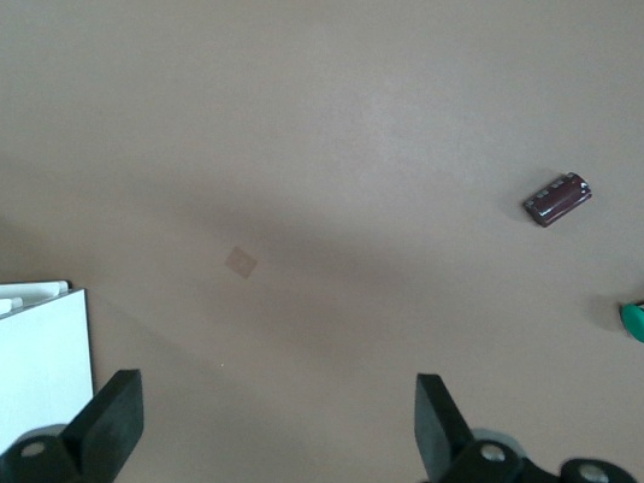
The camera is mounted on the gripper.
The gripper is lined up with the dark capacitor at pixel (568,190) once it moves 25.0 centimeters right and 5.0 centimeters up.
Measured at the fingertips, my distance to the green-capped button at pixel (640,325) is 42.0 centimeters.
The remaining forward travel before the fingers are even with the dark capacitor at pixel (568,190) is 27.1 centimeters.
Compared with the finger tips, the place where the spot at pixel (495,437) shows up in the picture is lower.
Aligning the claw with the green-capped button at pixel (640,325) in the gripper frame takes 32.1 centimeters right and 7.6 centimeters down.
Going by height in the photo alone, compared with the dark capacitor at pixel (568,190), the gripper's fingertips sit lower.
